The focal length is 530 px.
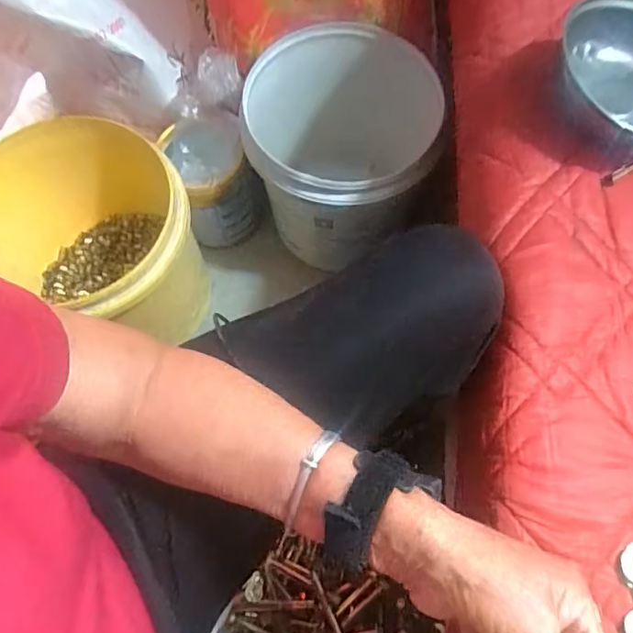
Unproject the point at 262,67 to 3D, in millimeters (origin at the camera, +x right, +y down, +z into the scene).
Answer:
(-73, -350, 765)

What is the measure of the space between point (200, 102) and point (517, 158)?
1.981 ft

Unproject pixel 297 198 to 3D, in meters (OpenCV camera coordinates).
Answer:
(-0.023, -0.155, 0.709)

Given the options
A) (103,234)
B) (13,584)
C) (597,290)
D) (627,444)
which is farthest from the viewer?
(103,234)

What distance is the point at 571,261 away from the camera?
1.329 ft

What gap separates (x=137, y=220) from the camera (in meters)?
0.941

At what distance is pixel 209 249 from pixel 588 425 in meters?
0.739

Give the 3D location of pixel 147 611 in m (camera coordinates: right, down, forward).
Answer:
(-0.106, 0.187, 0.334)

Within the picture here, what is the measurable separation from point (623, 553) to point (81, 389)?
35.4 centimetres

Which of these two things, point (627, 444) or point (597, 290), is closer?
point (627, 444)

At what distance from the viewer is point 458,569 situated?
25.0cm

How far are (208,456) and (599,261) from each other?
0.330 metres

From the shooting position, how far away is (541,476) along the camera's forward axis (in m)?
0.350

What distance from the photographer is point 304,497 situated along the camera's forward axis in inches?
11.61

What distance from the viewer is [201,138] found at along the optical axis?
2.954ft

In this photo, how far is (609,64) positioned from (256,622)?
67.7 cm

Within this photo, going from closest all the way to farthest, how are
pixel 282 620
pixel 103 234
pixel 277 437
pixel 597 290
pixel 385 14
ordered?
pixel 277 437 < pixel 597 290 < pixel 282 620 < pixel 385 14 < pixel 103 234

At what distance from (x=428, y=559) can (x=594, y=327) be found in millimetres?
233

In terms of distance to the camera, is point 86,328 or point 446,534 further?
point 86,328

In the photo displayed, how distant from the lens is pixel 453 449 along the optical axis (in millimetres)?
382

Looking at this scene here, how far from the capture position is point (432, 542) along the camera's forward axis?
25.8 centimetres

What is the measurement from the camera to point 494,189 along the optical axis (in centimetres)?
45.3

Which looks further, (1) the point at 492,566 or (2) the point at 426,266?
(2) the point at 426,266
